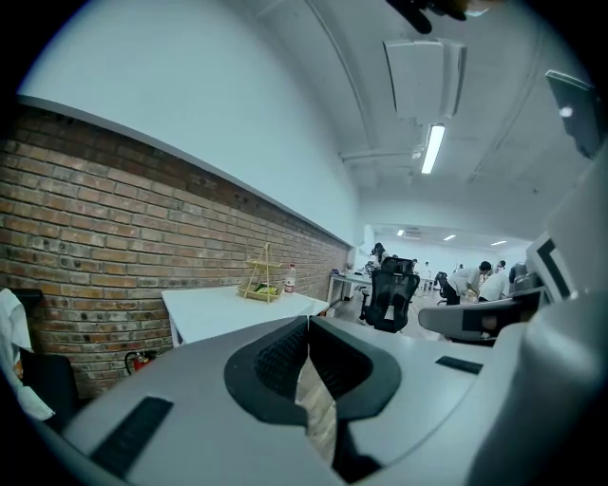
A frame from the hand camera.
How far does the camera sit from the point at (267, 305)? No need to be exact.

about 72 centimetres

I need the depth offset of the point at (285, 214) relative to the table near (218, 308), please. No need to be exact. Write "not visible" for anything that's not in the picture.

about 78 centimetres

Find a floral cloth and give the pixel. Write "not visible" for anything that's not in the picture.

not visible

Measure the straight-line distance from the point at (325, 265) to the point at (192, 283). No need to be exact.

about 188 centimetres

